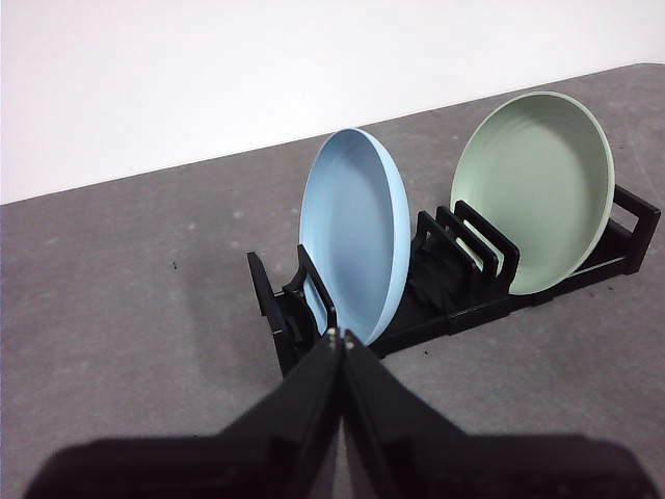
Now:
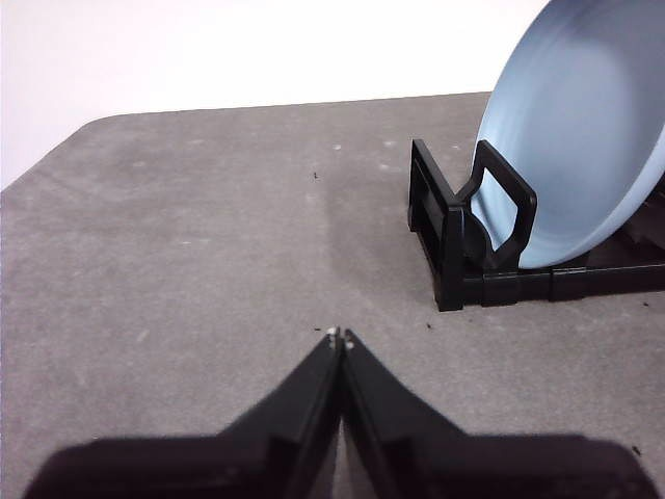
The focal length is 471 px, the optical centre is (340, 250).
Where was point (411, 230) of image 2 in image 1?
[263, 314]
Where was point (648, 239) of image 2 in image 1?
[427, 296]
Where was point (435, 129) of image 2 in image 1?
[276, 191]
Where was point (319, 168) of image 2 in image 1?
[177, 256]
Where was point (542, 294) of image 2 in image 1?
hidden
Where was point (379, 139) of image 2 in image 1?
[229, 211]
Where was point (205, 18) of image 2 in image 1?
[33, 111]
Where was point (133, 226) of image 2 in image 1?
[12, 361]
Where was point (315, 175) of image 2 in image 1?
[174, 265]
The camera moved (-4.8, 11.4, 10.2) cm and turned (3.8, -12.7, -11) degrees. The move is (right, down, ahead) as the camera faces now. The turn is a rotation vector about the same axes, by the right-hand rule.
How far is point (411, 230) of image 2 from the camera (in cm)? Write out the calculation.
In image 1: (263, 314)
Lens distortion: small
Without the rotation = (263, 314) rotated by (-3.8, 12.7, 11) degrees = (354, 339)
Parallax in y = 339 - 230 = 109 px
Pixels from centre = 339 - 250 = 89 px
Depth = (focal length * move down - pixels from centre * move ahead) / parallax = (471 * 11.4 - 89 * 10.2) / 109 = (5369.4 - 907.8) / 109 = 4461.6 / 109 = 40.9 cm
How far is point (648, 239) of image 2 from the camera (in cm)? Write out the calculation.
In image 1: (427, 296)
Lens distortion: small
Without the rotation = (427, 296) rotated by (-3.8, 12.7, 11) degrees = (528, 360)
Parallax in y = 360 - 239 = 121 px
Pixels from centre = 360 - 250 = 110 px
Depth = (focal length * move down - pixels from centre * move ahead) / parallax = (471 * 11.4 - 110 * 10.2) / 121 = (5369.4 - 1122) / 121 = 4247.4 / 121 = 35.1 cm
